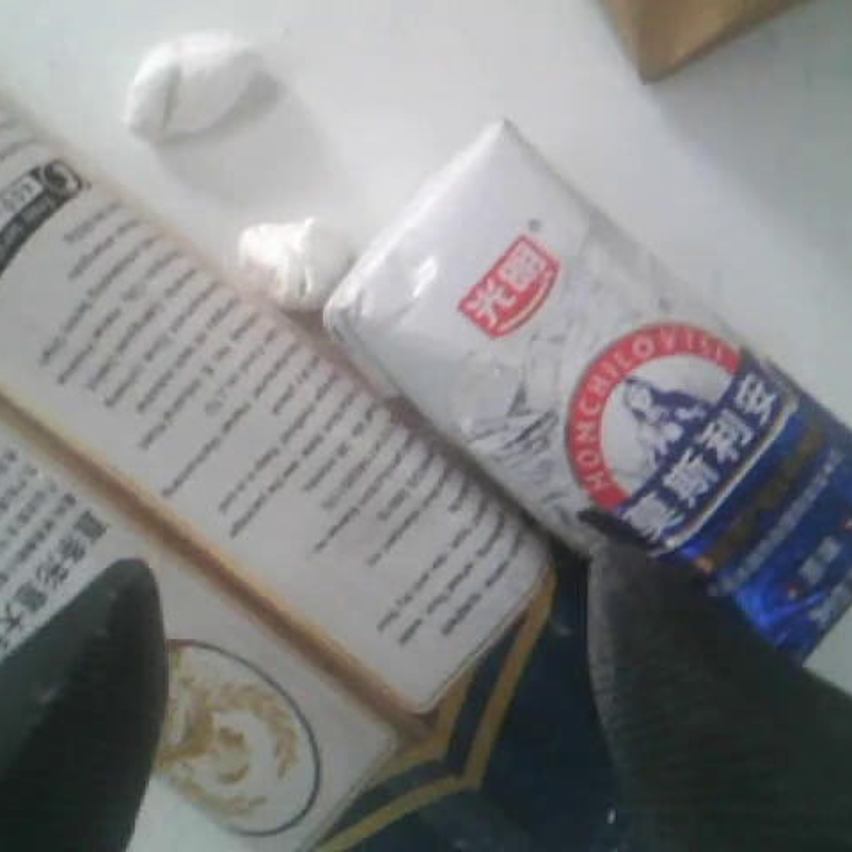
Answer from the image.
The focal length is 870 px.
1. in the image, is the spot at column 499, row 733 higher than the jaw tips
no
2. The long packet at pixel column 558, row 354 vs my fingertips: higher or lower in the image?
higher
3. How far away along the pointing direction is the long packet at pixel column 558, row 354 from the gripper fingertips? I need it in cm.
3.2 centimetres
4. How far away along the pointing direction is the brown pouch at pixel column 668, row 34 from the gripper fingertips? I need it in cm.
8.4 centimetres
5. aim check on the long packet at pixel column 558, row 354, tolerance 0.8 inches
no
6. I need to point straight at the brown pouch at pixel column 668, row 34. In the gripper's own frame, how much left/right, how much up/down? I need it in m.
right by 0.060 metres / up by 0.078 metres
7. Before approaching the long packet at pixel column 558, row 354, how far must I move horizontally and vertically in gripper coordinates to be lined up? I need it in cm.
right by 3.1 centimetres / up by 3.0 centimetres
